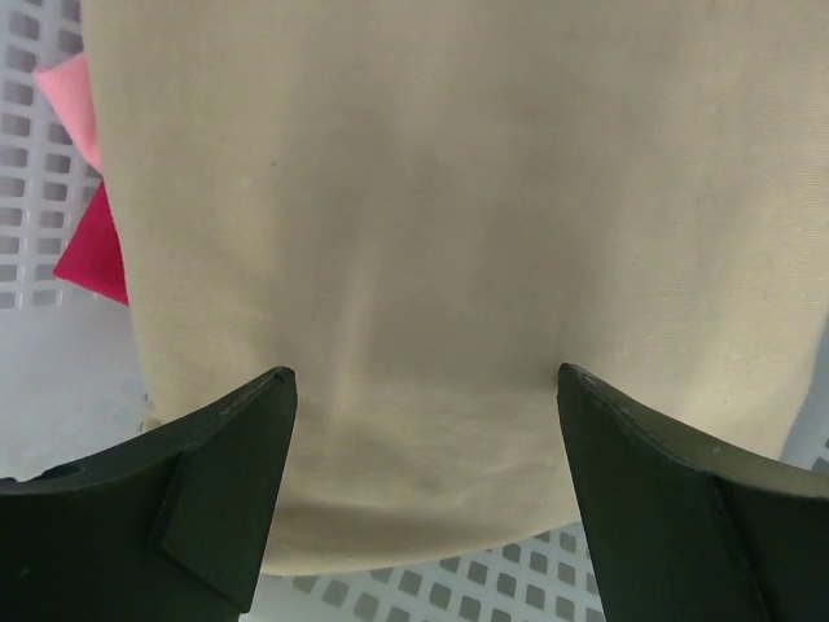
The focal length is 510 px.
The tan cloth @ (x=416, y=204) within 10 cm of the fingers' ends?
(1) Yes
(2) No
1

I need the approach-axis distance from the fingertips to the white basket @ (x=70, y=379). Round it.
3 cm

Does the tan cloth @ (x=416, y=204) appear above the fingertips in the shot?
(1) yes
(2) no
1

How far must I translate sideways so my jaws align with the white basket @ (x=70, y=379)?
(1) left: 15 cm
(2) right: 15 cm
1

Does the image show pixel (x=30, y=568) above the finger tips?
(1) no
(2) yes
1

